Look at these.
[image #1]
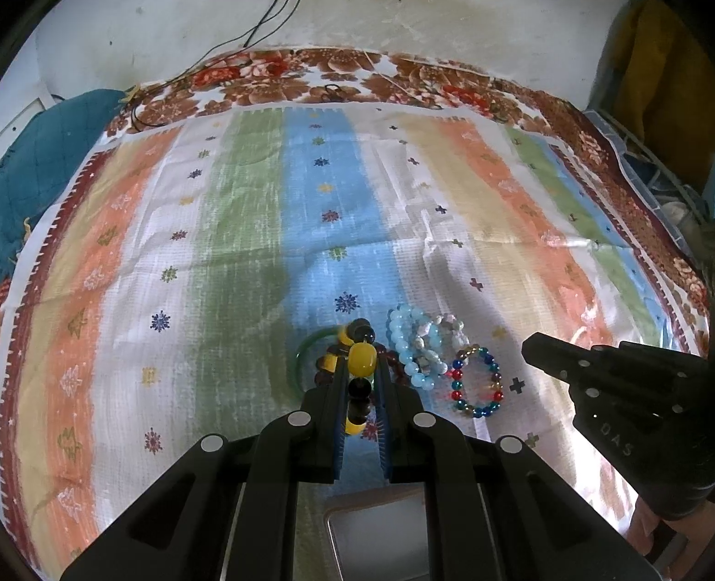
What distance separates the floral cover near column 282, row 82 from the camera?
544 mm

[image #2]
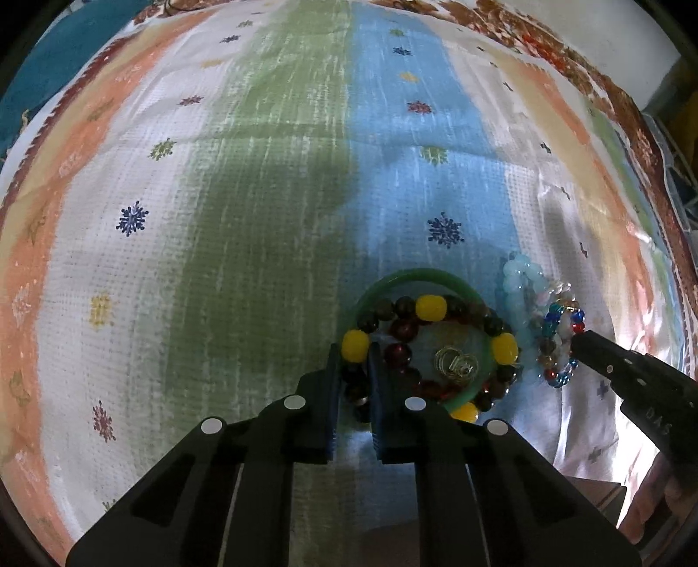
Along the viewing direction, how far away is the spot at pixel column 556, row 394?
130 mm

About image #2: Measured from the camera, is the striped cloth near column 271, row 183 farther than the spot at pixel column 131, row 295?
yep

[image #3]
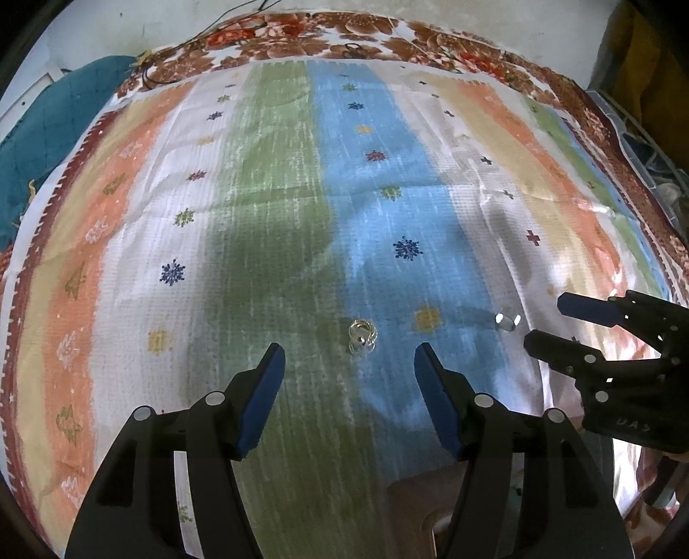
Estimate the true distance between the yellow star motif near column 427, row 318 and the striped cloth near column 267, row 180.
185 mm

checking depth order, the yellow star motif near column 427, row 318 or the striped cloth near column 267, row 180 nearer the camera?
the yellow star motif

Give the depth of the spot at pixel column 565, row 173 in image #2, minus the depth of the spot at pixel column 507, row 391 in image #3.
30 mm

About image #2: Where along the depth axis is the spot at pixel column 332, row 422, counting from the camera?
75 mm

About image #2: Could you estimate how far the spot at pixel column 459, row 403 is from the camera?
115 mm

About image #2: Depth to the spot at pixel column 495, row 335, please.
119 mm

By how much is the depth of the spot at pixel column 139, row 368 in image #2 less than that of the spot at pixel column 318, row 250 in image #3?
104 mm

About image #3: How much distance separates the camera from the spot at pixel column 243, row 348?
158 mm

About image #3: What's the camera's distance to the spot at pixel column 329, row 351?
166 mm

